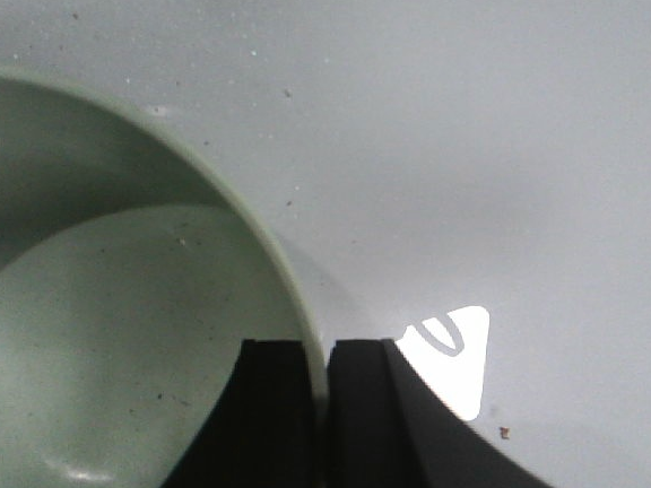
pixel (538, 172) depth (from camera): 16.5 centimetres
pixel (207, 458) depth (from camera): 7.7 centimetres
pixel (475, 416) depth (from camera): 17.6 centimetres
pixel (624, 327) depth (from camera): 17.3 centimetres
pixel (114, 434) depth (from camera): 15.3 centimetres
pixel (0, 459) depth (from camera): 14.7 centimetres
